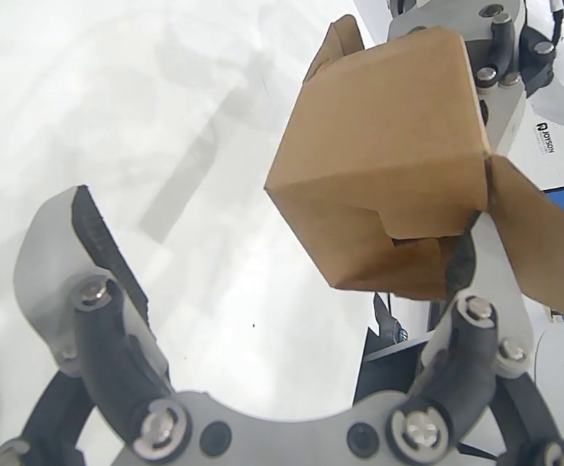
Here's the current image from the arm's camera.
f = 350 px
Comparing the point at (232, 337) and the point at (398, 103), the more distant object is the point at (232, 337).
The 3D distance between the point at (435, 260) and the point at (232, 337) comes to 19.5cm.
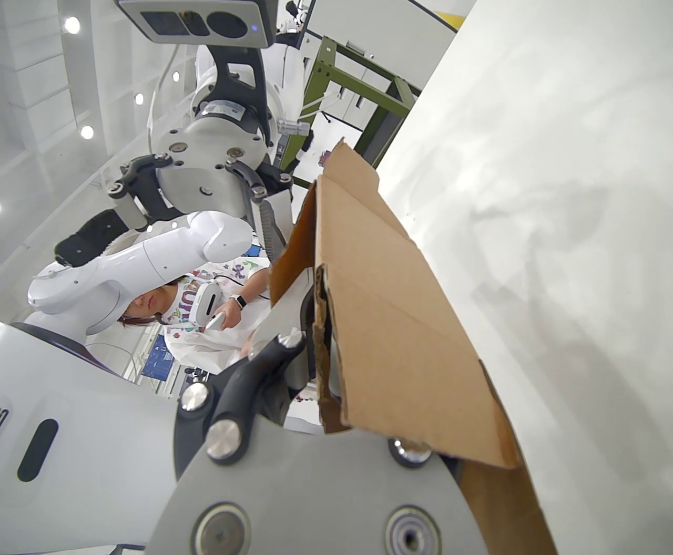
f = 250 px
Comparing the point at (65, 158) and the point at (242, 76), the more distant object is the point at (65, 158).
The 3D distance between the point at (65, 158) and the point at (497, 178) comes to 568.4cm.
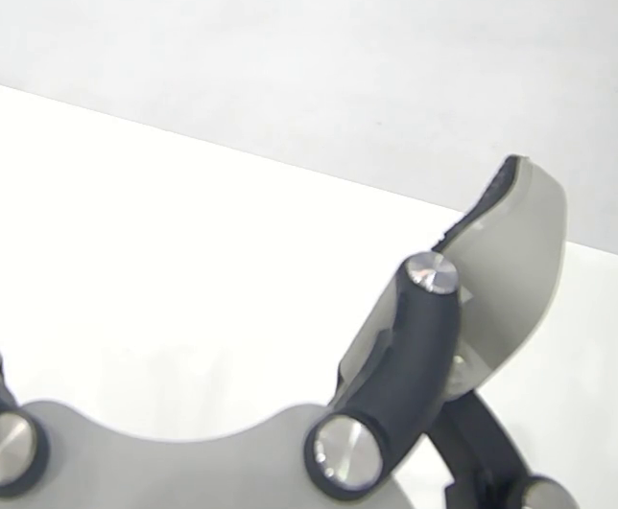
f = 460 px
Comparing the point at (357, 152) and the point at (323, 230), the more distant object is the point at (357, 152).
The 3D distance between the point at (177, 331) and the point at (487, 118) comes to 94.9cm.
